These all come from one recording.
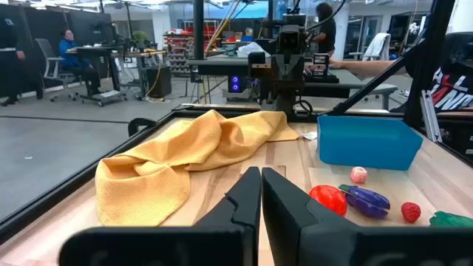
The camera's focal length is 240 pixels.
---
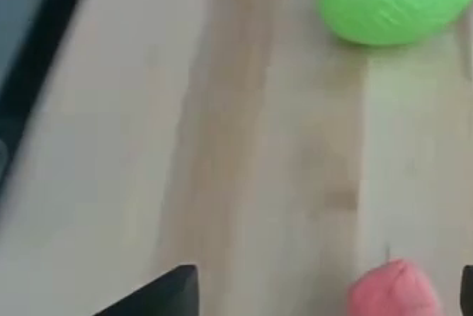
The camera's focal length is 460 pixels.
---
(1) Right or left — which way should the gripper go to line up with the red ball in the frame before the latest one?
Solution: Right.
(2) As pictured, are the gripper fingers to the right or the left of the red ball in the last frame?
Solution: Left.
